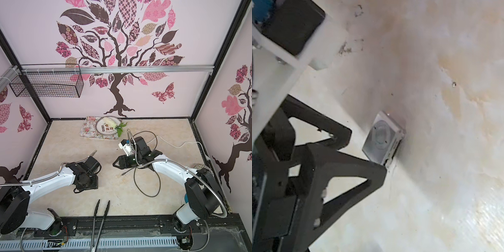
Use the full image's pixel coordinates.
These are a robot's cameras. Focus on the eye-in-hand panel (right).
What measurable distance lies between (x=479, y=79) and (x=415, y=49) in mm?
69

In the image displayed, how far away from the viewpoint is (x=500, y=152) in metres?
0.229

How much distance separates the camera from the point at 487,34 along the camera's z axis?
23.8 cm

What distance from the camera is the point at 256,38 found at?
0.619 ft

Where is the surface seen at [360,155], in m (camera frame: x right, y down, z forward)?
(-0.015, 0.024, 0.334)

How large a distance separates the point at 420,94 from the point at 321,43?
10.6 cm

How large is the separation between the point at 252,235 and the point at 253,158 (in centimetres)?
4.1

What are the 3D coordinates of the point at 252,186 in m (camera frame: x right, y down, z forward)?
(-0.072, 0.031, 0.211)

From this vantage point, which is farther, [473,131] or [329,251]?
[329,251]

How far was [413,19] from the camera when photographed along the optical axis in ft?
0.958

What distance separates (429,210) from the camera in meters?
0.272

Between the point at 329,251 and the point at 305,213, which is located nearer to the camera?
the point at 305,213

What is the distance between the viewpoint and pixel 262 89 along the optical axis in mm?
203

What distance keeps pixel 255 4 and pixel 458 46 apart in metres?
0.145

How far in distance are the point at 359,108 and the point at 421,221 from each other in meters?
0.118

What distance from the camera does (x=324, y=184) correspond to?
22.8 cm

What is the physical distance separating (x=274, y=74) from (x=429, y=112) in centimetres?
12.5

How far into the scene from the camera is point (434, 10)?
0.274 metres

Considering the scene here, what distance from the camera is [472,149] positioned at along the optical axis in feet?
0.803

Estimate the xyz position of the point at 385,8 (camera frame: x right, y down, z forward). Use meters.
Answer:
(0.007, -0.104, 0.319)
